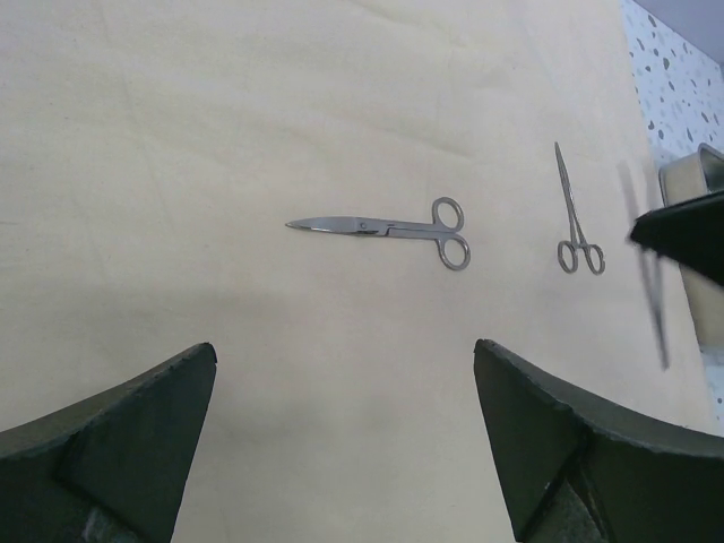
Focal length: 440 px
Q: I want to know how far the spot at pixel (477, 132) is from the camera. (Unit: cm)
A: 35.2 cm
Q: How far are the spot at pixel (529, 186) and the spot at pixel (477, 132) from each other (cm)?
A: 6.5 cm
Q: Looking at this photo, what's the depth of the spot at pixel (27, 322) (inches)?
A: 6.8 in
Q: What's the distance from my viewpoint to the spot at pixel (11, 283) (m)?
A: 0.174 m
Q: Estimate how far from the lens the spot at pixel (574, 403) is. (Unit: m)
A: 0.090 m
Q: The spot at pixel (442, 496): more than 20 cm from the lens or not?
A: yes
